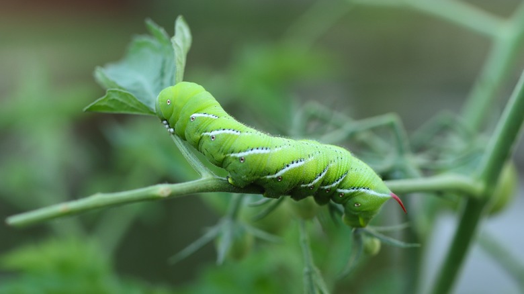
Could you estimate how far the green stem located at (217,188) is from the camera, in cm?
Close to 21.9 cm.
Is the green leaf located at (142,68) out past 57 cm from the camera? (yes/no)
No.
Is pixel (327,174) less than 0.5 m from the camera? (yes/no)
Yes.
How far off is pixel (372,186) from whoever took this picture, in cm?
Roughly 23.4 cm from the viewpoint.
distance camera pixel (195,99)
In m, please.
The camera is 0.232 m from pixel (195,99).
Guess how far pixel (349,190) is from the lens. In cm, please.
About 23.6 cm from the camera.
